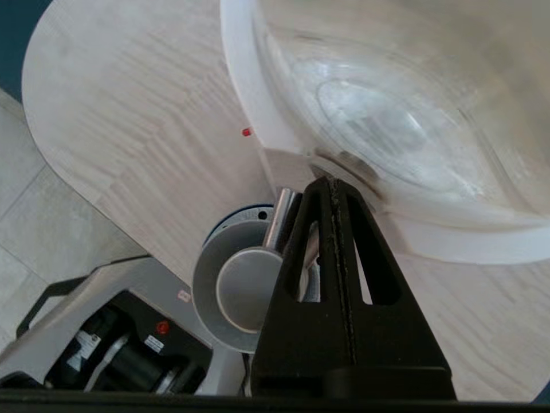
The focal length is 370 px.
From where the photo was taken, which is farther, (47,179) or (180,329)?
(47,179)

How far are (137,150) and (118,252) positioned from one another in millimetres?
916

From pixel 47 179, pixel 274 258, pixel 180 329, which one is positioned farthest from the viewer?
pixel 47 179

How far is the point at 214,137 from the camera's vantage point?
38.6cm

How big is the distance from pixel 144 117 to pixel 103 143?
0.162ft

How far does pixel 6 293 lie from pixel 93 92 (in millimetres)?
1153

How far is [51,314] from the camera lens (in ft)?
3.102

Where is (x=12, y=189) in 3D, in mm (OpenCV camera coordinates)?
(-876, -58, 1275)

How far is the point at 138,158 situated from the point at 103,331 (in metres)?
0.715

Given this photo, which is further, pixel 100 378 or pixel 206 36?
pixel 100 378

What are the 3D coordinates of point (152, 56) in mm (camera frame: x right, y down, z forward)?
(-131, -160, 401)

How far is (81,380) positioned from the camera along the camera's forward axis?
36.18 inches

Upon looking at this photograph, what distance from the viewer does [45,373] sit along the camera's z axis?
0.904 metres

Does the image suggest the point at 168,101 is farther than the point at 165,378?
No

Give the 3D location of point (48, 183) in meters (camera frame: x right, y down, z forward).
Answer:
(-0.749, -0.077, 1.262)

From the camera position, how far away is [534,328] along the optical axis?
0.353m

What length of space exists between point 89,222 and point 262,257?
4.140ft

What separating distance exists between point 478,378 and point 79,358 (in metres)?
0.913

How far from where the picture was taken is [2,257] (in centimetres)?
125.3

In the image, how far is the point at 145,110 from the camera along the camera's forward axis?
39.4 cm

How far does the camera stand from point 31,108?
0.401 metres

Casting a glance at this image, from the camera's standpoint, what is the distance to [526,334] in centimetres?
35.3

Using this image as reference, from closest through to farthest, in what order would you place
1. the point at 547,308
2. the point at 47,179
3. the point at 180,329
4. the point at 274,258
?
1. the point at 274,258
2. the point at 547,308
3. the point at 180,329
4. the point at 47,179
